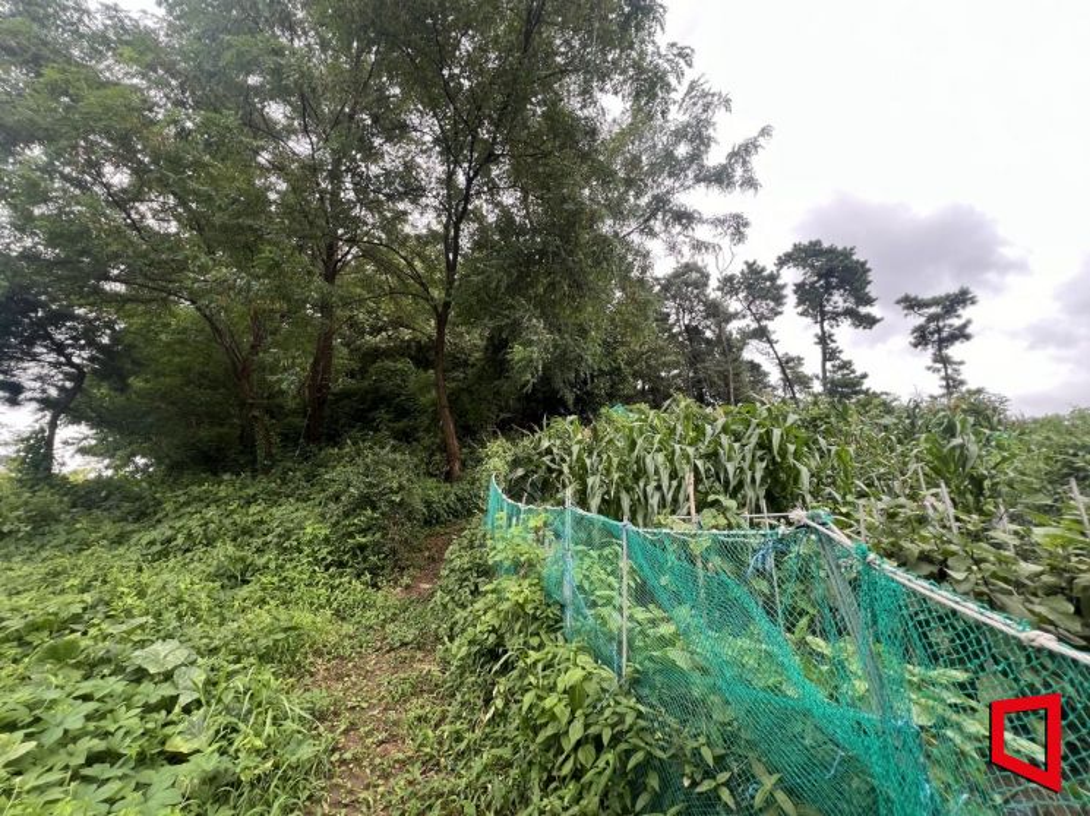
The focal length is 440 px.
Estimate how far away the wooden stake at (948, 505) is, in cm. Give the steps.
Endpoints: (941, 480), (957, 535)
Real size: about 27.7 cm
Apparent size = sqrt((957 - 941)^2 + (535 - 480)^2) = 57 px
Distance = focal length * real size / apparent size = 440 * 27.7 / 57 = 213.8 cm
